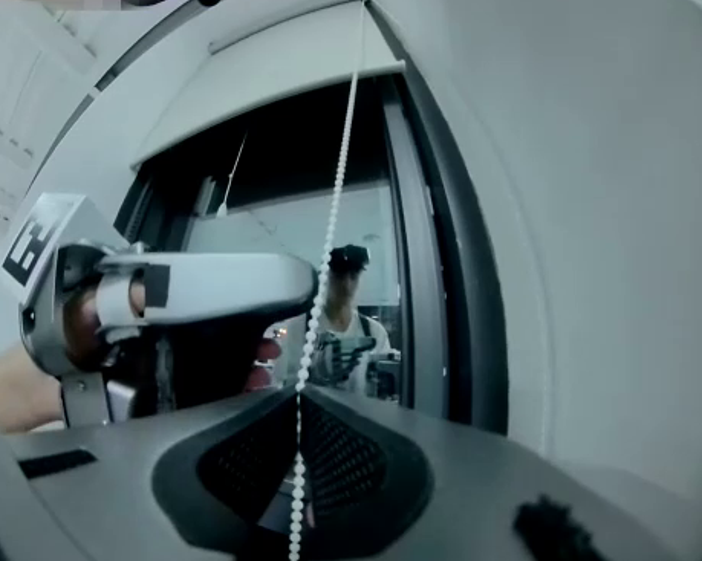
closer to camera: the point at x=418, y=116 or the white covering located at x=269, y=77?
The point at x=418, y=116 is nearer.
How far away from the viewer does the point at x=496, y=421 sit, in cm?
Looks like 17.4cm.
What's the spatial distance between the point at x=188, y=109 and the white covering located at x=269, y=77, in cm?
It comes to 28.3cm.
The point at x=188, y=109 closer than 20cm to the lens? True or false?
False
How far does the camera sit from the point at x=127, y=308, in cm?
7.1cm.
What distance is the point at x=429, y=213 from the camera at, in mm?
The camera is 285mm from the point at x=429, y=213.
